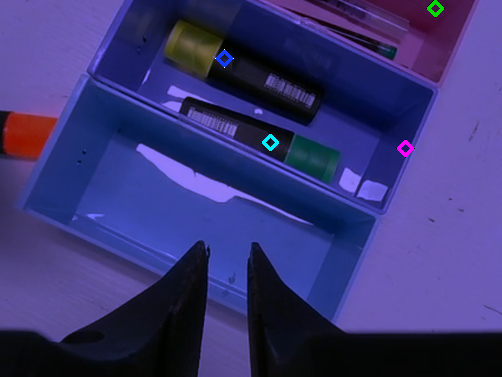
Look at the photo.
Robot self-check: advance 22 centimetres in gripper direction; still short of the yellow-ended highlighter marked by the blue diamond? No.
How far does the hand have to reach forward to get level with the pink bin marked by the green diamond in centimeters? I'd say 19.7 centimetres.
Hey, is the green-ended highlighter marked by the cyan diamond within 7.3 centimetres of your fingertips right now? No.
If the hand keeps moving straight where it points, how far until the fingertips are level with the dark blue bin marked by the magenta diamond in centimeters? Approx. 9.5 centimetres.
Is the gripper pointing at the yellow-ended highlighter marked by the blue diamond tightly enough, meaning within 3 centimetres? No.
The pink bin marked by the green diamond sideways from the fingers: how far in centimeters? 12.4 centimetres to the right.
